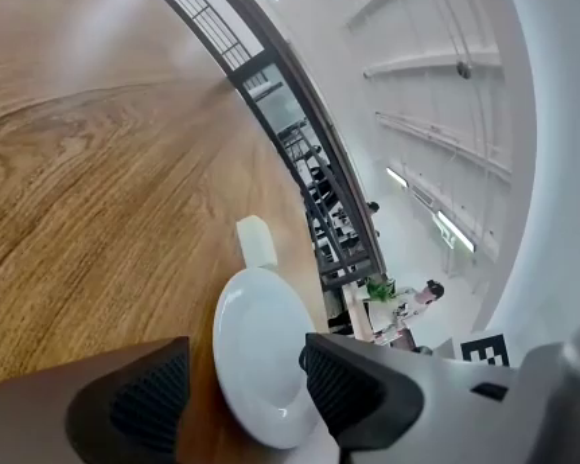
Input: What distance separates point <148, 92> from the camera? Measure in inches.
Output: 5.8 inches
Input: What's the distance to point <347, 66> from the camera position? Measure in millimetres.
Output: 3959 millimetres
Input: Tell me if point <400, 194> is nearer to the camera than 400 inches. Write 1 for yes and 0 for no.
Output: 1
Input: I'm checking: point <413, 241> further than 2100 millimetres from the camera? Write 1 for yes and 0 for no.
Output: 1
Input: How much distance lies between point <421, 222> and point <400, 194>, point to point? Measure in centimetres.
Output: 94.2 centimetres
